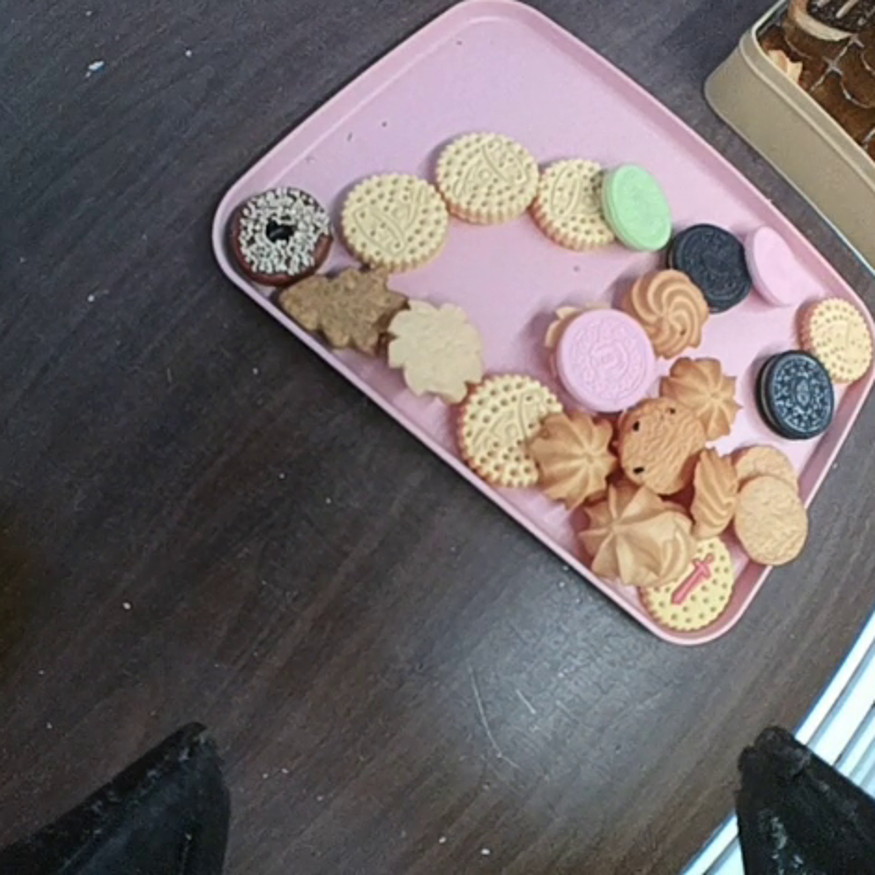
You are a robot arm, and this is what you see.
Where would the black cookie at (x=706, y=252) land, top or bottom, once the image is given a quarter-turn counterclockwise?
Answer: Top
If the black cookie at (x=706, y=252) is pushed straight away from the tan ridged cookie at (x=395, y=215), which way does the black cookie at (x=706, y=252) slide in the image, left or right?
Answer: Right
